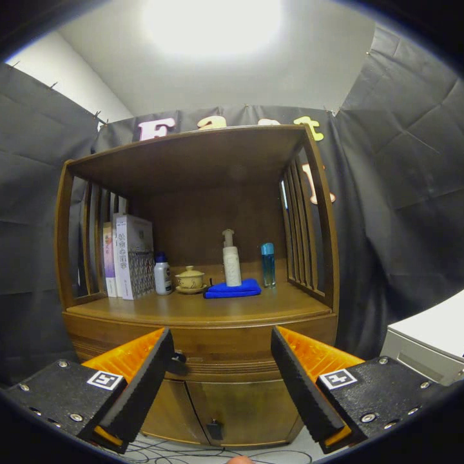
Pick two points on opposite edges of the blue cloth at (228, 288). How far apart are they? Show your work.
Actual size ≈ 13.1 cm
Opposite edges: (206, 291), (259, 286)
Size in the image = √((259 - 206)² + (291 - 286)²) = 53 px
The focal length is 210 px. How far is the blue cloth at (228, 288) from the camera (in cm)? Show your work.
Distance = focal length · actual size / size in the image = 210 · 13.1 / 53 = 51.9 cm
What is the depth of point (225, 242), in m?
0.627
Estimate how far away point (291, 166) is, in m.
0.480
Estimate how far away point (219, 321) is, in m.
0.327
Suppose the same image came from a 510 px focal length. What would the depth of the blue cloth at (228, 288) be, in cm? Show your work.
Distance = focal length · actual size / size in the image = 510 · 13.1 / 53 = 126.1 cm
